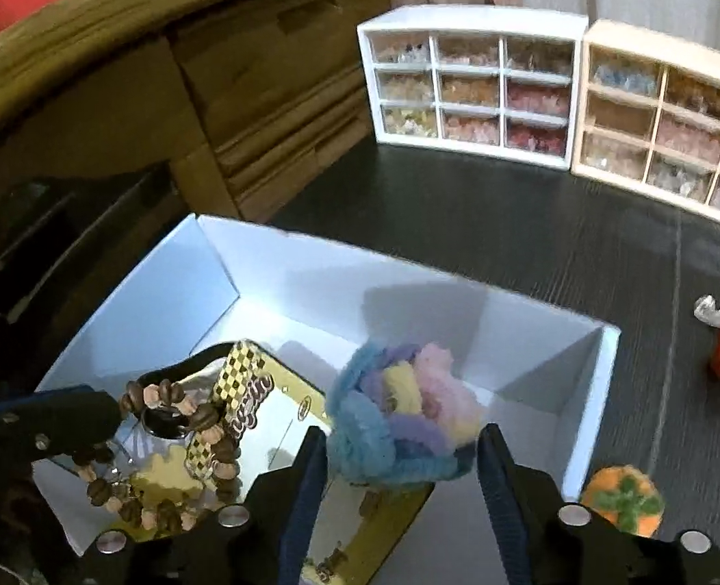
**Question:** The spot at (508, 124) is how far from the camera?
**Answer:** It's roughly 0.314 metres from the lens.

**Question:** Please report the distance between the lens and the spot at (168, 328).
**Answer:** Approximately 0.223 metres.

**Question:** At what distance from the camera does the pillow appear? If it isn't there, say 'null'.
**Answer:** null

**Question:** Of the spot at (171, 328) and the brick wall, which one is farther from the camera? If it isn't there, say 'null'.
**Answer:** null

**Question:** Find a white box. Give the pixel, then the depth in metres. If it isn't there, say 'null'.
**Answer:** (598, 409), 0.105 metres

